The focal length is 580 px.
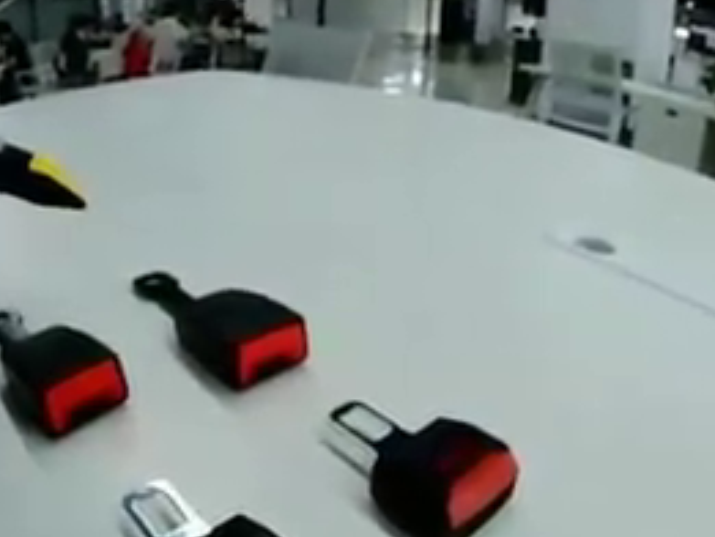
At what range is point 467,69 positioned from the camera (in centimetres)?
569.2

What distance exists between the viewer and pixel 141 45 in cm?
480.4

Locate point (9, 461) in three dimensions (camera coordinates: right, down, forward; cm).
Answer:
(-16.6, 8.9, 23.0)

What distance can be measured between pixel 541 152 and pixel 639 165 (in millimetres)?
191

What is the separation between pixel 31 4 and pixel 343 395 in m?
6.70

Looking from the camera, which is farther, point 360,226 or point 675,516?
point 360,226

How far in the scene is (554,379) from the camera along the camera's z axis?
32.6 centimetres

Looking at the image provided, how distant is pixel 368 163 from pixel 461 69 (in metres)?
5.39

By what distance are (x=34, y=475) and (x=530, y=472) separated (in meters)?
0.23

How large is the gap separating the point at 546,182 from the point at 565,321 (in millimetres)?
388

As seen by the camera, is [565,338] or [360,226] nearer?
[565,338]

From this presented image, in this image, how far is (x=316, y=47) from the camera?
168.1cm

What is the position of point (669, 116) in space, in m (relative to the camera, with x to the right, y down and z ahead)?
(1.801, -0.912, 2.935)

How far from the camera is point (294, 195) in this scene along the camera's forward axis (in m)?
0.60

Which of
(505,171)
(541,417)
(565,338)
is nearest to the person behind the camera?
(541,417)

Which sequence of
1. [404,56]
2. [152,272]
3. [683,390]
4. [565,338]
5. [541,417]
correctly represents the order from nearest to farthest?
[541,417] < [683,390] < [565,338] < [152,272] < [404,56]

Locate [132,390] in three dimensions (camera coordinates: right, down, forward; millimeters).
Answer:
(-121, 64, 291)

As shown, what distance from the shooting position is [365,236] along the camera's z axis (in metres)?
0.51

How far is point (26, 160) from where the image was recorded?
0.972ft

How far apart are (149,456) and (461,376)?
17.6 centimetres

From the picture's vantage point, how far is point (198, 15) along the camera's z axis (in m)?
5.59

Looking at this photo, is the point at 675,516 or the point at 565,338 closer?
the point at 675,516

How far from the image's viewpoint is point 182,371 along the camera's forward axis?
310 millimetres
